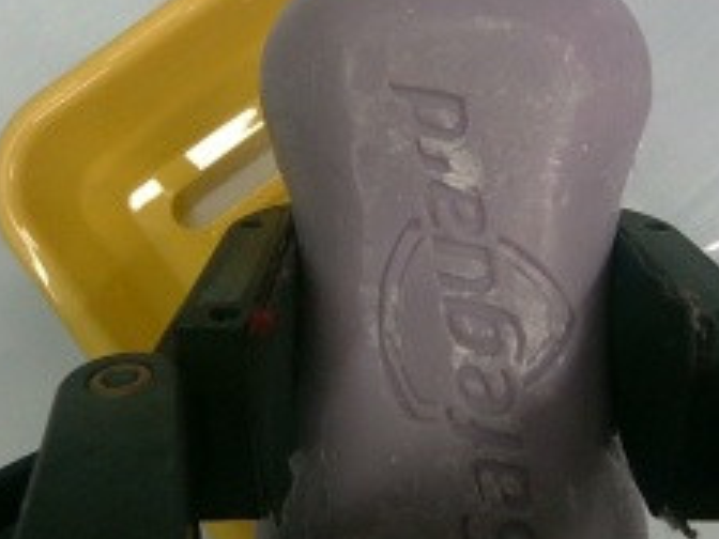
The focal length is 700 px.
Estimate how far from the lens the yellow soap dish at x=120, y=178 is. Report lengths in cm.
Looks like 15.3 cm.
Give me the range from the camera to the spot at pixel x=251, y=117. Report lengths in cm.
The depth is 15.7 cm.
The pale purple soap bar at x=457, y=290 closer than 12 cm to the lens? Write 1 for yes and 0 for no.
1
